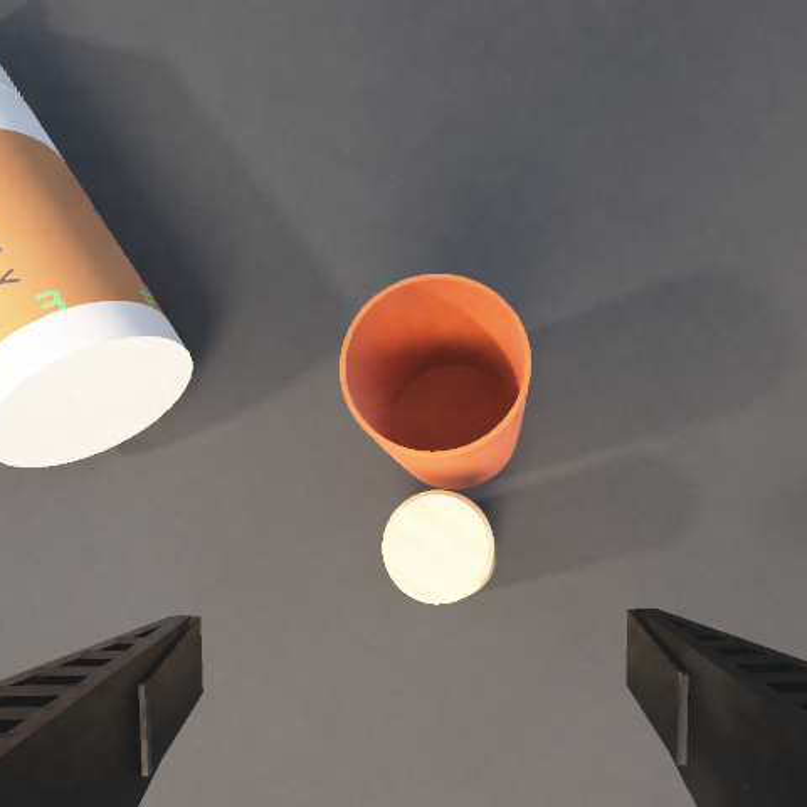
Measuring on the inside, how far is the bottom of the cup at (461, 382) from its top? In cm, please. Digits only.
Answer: 7
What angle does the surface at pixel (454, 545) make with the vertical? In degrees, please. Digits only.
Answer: 90
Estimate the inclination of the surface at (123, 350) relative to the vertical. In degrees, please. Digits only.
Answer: 0
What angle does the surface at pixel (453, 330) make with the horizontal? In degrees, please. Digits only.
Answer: 89
